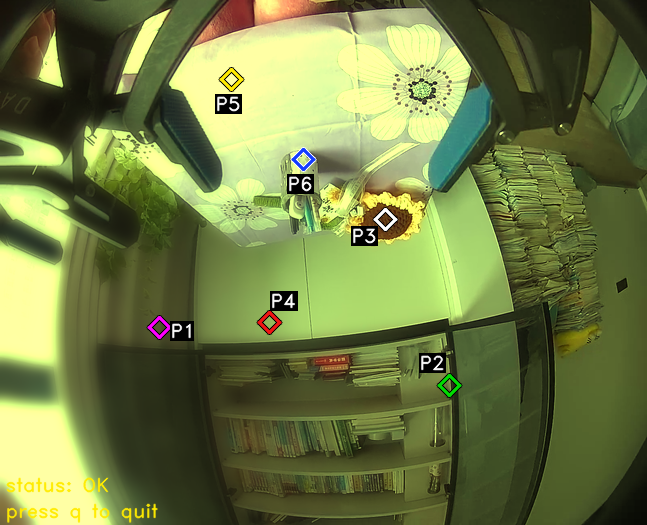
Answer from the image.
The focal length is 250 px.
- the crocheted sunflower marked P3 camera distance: 23 inches
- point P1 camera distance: 33 inches
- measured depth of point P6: 17 inches
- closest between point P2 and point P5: Point P5
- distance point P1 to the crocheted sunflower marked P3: 37 inches
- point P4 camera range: 37 inches
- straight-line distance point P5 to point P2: 42 inches
